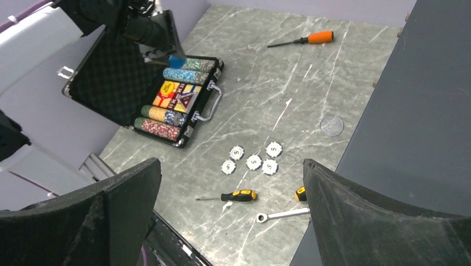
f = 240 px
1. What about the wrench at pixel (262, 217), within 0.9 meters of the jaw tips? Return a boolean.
True
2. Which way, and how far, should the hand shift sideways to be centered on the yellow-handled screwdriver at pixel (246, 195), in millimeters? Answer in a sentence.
To line the gripper up with the yellow-handled screwdriver at pixel (246, 195), it needs to move 19 millimeters right.
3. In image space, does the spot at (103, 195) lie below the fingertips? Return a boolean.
True.
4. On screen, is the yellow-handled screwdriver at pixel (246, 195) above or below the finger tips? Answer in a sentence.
In the picture, the yellow-handled screwdriver at pixel (246, 195) is below the finger tips.
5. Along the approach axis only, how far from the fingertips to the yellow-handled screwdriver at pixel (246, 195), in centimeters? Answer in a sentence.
To be level with the yellow-handled screwdriver at pixel (246, 195), the gripper must still advance 15.4 centimeters.
